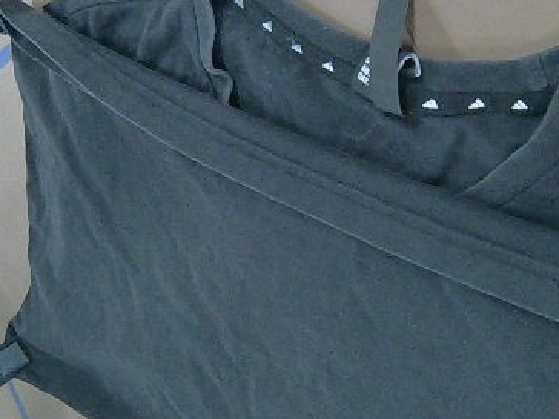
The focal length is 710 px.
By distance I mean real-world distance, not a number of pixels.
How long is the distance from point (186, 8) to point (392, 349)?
0.213 metres

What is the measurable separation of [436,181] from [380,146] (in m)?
0.032

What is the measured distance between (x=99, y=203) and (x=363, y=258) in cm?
21.1

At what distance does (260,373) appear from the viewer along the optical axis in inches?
17.11

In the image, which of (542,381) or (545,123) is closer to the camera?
(545,123)

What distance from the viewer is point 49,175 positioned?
1.685ft

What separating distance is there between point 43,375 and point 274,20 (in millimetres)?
392

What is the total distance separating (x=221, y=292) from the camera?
1.426 feet

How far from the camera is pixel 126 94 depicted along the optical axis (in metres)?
0.437

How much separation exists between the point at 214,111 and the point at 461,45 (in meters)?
0.146

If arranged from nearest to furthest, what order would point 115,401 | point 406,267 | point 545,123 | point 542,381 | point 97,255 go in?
point 545,123 < point 542,381 < point 406,267 < point 97,255 < point 115,401

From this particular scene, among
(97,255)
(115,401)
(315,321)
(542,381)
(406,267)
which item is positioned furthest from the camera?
(115,401)

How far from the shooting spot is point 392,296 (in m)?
0.355

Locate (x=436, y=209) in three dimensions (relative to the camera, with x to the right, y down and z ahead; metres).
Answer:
(0.071, 0.000, 0.321)

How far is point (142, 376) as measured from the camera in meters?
0.519

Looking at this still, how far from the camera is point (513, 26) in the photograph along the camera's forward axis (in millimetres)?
287

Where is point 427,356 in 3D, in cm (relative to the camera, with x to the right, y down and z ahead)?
(7.4, 7.4, 35.3)

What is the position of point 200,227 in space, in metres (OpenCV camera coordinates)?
(-0.048, 0.011, 0.429)

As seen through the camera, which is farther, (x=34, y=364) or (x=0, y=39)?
(x=34, y=364)

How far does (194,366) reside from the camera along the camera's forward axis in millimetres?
475

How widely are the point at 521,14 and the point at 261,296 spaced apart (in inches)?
8.30

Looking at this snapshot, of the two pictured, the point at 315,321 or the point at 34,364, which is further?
the point at 34,364

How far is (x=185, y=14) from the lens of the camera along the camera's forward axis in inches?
15.37
